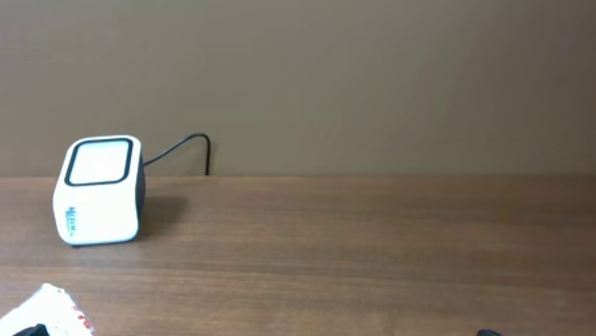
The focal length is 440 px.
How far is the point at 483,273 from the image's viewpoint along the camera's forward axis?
1.388ft

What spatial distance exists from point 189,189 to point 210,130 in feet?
0.297

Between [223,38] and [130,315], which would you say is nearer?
[130,315]

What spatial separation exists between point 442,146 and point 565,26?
0.199 meters

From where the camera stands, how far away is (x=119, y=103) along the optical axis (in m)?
0.605

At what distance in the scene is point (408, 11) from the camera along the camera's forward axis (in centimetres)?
55.7

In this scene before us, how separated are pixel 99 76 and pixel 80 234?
0.803 ft

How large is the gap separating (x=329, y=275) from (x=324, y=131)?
252 mm

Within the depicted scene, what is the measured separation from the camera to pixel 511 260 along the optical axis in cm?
44.5

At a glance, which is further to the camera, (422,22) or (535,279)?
(422,22)

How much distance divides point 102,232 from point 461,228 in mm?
401

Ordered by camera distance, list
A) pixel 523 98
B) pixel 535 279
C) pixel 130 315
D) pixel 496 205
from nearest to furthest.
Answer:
pixel 130 315 → pixel 535 279 → pixel 496 205 → pixel 523 98

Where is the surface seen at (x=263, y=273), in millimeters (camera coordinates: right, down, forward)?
(-34, 104, 421)

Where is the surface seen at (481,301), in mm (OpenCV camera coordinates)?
(159, 117, 386)

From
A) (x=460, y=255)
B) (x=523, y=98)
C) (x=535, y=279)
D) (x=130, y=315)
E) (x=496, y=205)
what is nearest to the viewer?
(x=130, y=315)

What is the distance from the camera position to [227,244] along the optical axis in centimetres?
46.9

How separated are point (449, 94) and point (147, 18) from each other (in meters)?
0.410

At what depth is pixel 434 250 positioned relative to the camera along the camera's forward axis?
45.9 cm

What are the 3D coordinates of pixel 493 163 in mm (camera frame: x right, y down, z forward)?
(275, -5, 638)

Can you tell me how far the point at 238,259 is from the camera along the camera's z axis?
0.442m

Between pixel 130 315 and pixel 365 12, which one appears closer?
pixel 130 315

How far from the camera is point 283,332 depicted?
13.68 inches

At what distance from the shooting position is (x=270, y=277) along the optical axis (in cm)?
41.4
